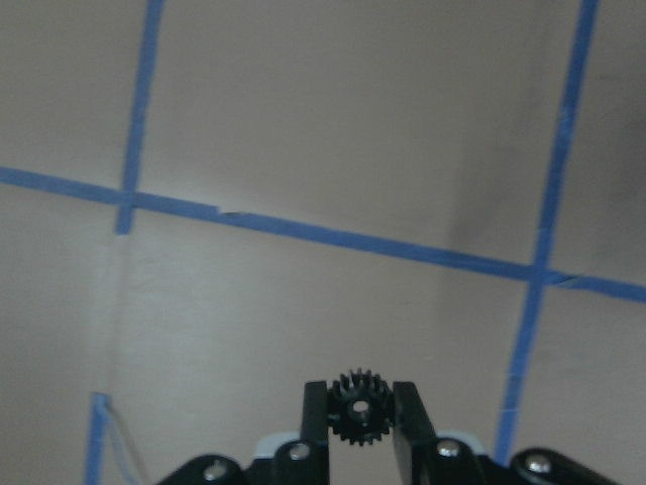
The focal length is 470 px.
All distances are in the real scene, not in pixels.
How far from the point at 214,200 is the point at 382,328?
127 mm

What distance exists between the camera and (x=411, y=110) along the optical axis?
0.273 metres

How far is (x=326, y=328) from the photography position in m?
0.285

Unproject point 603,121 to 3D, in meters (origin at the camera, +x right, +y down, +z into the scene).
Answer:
(0.160, -0.070, 0.269)

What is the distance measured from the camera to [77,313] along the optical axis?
0.289m

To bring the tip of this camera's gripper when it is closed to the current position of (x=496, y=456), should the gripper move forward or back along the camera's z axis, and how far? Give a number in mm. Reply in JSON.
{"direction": "back", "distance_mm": 54}

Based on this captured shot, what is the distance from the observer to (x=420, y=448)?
0.368 ft

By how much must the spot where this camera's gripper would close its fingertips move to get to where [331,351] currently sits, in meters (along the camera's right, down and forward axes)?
(-0.008, 0.008, 0.126)

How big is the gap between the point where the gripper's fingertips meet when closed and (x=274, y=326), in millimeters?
133

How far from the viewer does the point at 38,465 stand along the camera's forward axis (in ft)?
0.979

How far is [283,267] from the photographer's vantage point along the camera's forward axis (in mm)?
283

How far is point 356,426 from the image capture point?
13.3cm

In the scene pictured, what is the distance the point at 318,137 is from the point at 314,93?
0.026m

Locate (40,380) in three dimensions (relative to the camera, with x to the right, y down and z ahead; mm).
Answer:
(-179, 87, 294)

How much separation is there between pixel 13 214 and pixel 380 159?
22.5 centimetres

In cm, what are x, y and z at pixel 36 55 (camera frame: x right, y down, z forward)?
(-17.2, -11.2, 27.8)

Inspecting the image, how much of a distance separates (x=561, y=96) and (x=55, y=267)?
1.043 ft

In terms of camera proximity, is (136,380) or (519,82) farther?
(136,380)

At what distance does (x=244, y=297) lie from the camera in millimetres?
285

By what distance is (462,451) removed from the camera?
0.111 m

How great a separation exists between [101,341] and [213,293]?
7.7 cm

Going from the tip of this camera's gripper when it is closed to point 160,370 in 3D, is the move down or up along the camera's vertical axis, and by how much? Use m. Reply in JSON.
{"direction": "down", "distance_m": 0.021}

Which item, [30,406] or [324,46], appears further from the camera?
[30,406]

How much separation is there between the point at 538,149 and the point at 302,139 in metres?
0.137
